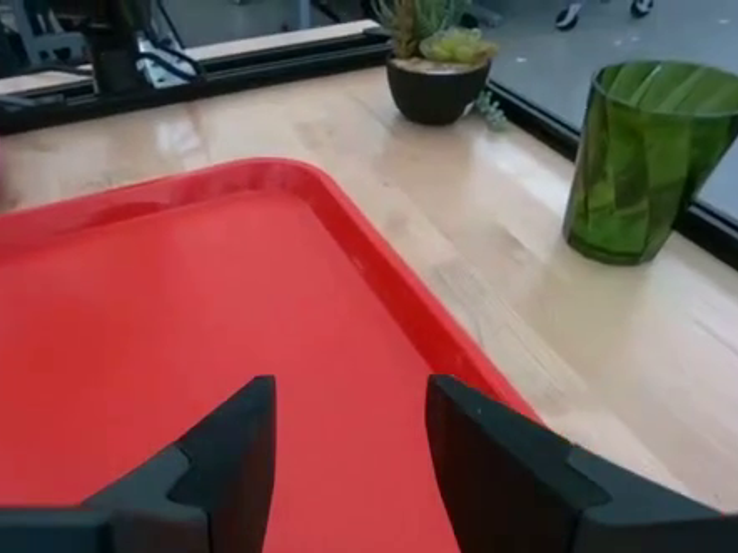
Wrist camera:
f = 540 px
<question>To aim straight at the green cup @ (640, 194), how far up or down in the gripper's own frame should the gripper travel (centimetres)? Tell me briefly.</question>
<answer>Estimate: 0.1 cm up.</answer>
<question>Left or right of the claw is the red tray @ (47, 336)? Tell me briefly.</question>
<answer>Going by the photo, left.</answer>
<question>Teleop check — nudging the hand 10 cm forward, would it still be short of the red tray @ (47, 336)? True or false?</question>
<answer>True</answer>
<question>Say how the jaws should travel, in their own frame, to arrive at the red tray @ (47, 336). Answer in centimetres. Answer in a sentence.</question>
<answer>It's 17.3 cm left, 8.8 cm down and 22.4 cm forward in the gripper's frame.</answer>
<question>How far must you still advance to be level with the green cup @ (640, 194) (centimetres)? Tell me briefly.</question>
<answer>The green cup @ (640, 194): 24.6 cm.</answer>
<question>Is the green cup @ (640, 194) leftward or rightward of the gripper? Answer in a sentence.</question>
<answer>I'm going with right.</answer>
